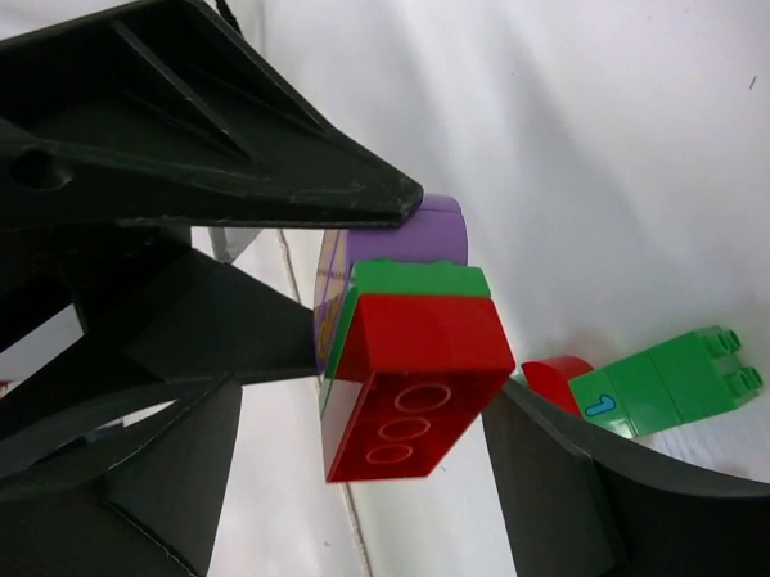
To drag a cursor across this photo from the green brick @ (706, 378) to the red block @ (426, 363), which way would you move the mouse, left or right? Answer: Left.
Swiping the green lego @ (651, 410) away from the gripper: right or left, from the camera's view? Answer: Right.
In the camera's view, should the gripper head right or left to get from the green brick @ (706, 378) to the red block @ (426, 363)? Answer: Left.
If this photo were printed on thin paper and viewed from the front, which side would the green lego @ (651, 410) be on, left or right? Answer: Right.
